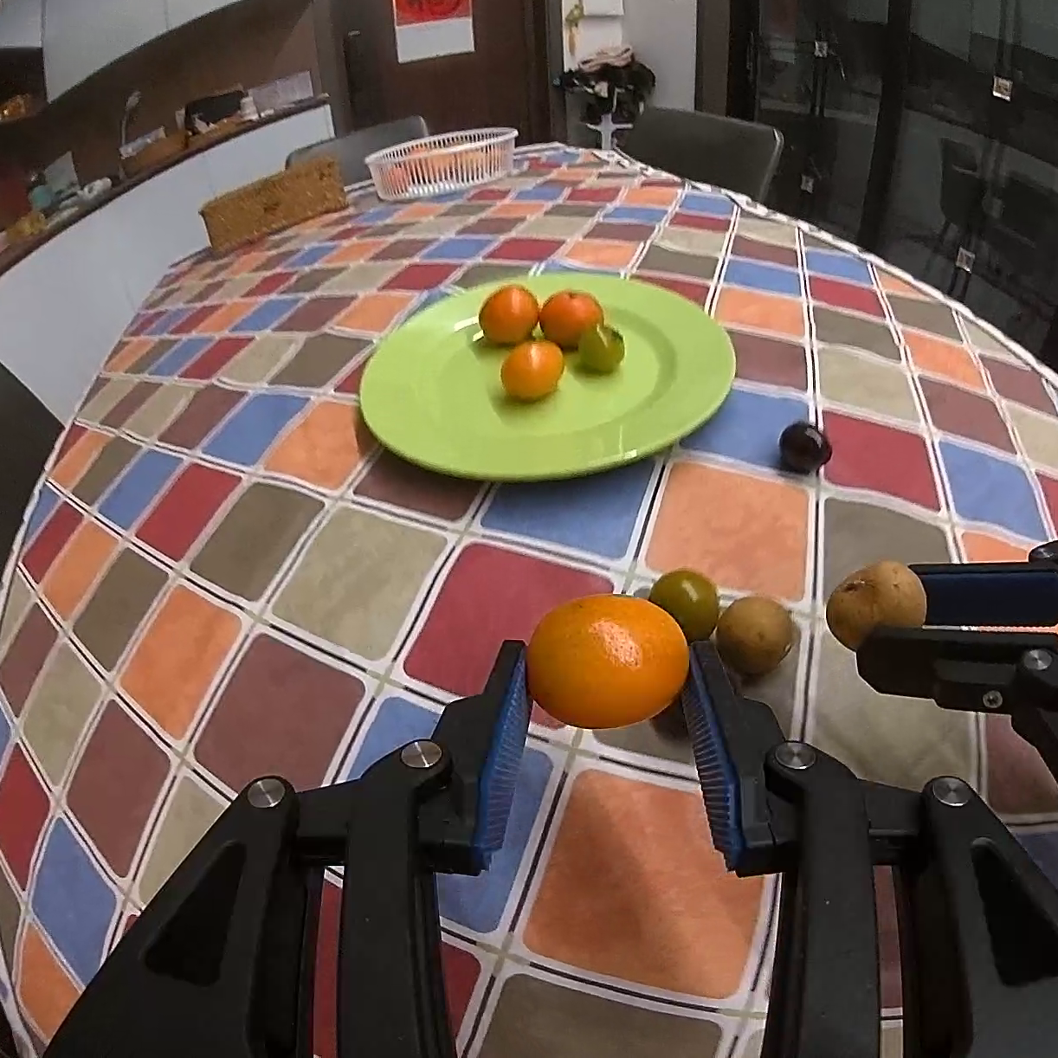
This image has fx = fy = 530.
> Work out which of the table at [266, 557] and the white basket at [439, 158] is closer to the camera.
the table
> How far is the green plate at [439, 416] from where the picture was taken? No need to be exact.
28 centimetres
> Exceeds 7.5 centimetres in width: the orange at [608, 660]?
no
> Looking at this photo, is the orange at [608, 660] or the woven box at [273, 208] farther from where the picture was taken?
the woven box
